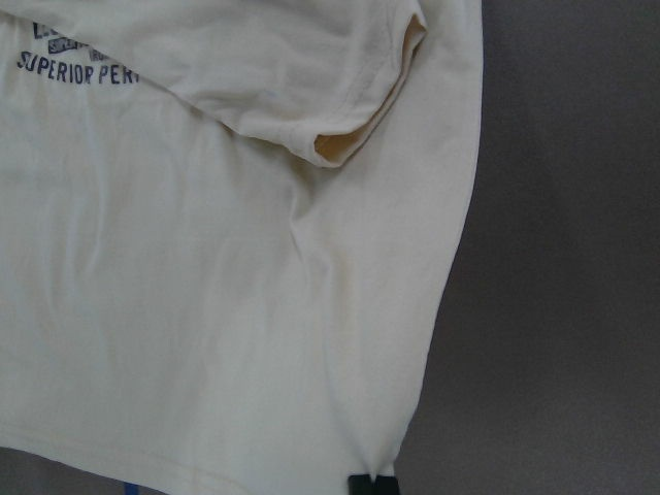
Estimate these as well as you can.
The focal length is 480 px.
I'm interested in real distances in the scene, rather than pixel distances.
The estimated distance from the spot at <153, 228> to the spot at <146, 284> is thirty-two millimetres.
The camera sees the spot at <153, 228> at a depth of two hundred sixty-four millimetres.
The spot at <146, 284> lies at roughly two hundred sixty-seven millimetres from the camera.
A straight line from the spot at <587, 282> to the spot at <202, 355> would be one hundred ninety-six millimetres long.
